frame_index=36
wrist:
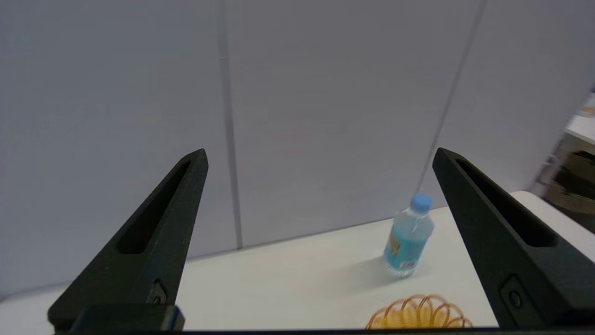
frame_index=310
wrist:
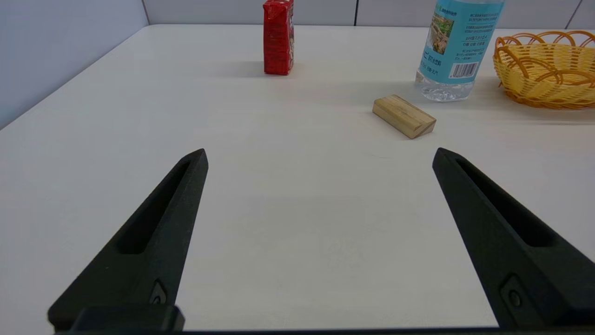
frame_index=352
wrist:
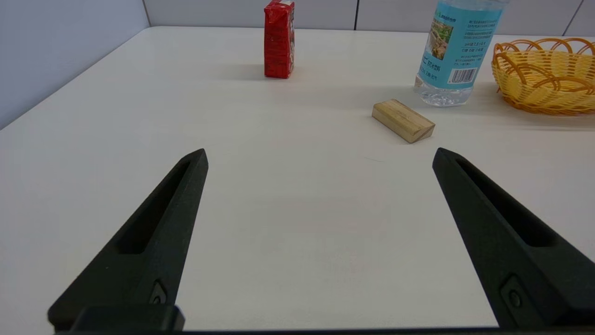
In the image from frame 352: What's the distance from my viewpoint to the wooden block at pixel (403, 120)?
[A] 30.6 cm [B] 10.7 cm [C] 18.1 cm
[A]
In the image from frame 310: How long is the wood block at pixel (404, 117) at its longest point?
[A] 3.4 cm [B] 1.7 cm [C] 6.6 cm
[C]
